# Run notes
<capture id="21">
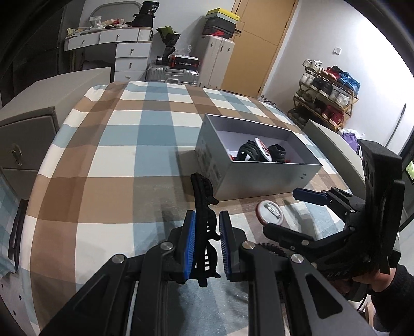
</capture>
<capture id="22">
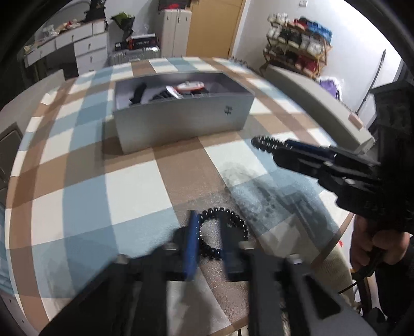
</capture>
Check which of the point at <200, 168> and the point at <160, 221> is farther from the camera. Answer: the point at <200, 168>
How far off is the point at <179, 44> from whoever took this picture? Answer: 1.194 m
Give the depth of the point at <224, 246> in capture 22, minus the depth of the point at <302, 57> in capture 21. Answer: -1.317 m
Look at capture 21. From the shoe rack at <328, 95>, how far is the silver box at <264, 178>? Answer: 1.590 m
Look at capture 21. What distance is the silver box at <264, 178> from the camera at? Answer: 0.181 m
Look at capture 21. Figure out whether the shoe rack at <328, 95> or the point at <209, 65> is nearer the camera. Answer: the shoe rack at <328, 95>
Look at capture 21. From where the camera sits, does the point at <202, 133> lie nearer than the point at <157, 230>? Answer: nope
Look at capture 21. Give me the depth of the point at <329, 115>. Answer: 1.096 m
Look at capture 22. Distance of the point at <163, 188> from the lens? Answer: 0.161 m
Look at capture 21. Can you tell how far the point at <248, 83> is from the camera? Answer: 2.078 m
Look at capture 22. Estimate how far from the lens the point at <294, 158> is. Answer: 0.117 m
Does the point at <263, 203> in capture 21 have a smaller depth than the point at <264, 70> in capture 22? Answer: yep
